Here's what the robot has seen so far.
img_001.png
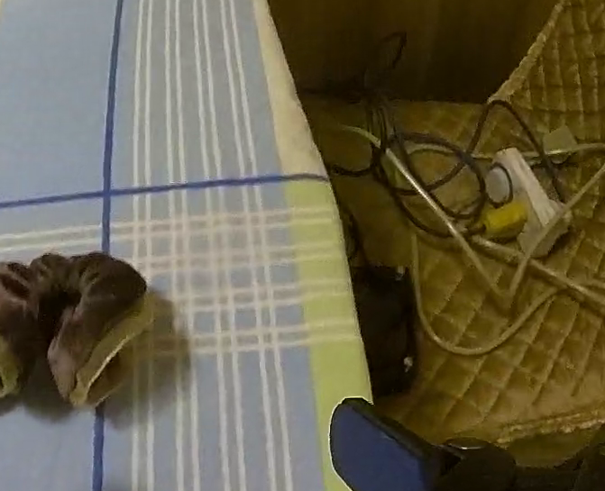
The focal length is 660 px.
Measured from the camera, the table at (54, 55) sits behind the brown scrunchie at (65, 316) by 5 inches.
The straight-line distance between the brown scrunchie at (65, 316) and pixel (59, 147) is 4 inches.
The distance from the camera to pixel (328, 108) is 29 inches.
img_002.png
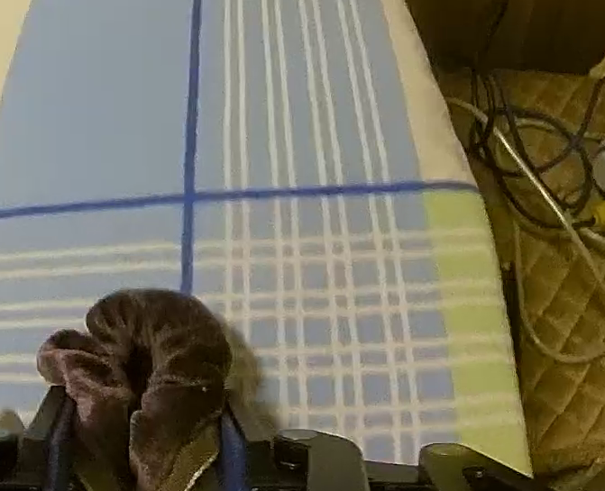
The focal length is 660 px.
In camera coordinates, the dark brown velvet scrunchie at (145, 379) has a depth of 5 inches.
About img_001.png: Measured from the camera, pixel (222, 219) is 10 inches away.
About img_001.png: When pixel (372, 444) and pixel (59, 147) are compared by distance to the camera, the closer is pixel (372, 444).
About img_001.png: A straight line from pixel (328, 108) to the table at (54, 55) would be 18 inches long.
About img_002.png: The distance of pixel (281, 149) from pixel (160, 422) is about 5 inches.
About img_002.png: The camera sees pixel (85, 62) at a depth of 10 inches.
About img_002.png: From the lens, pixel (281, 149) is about 9 inches away.
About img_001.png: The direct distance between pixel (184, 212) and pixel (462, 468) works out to 8 inches.
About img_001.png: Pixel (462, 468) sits 3 inches from the camera.
